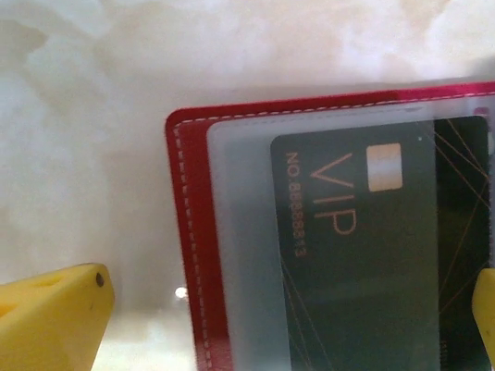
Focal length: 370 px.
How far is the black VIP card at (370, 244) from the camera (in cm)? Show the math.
True size: about 5.4 cm
Endpoints: (279, 246), (488, 243)
Size in pixels = sqrt((488 - 279)^2 + (246 - 243)^2) = 209 px
Depth = focal length * true size / size in pixels = 370 * 5.4 / 209 = 9.6 cm
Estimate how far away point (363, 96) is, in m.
0.092
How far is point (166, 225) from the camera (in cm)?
9.7
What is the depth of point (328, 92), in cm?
9.4
